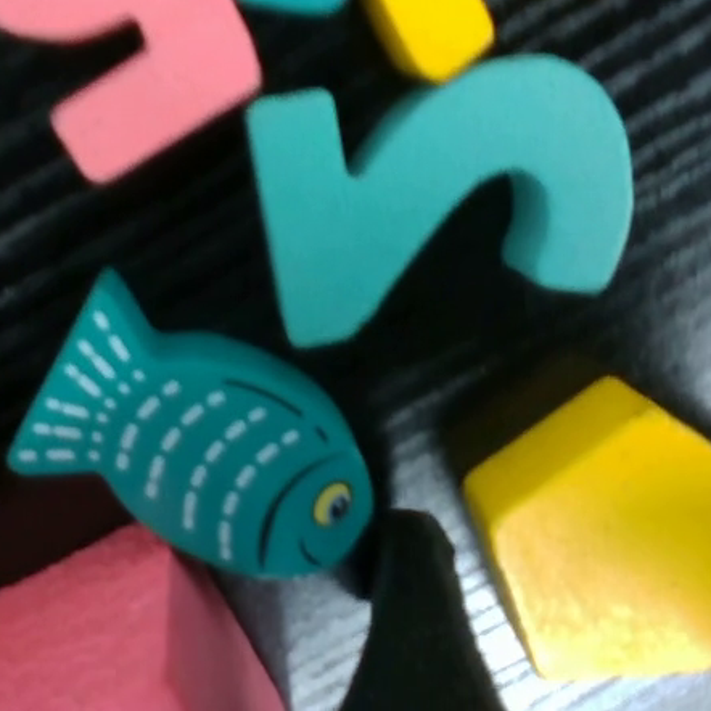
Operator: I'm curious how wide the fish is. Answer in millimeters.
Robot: 24 millimetres
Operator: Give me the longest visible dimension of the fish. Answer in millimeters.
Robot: 40 millimetres
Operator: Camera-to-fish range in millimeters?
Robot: 106 millimetres
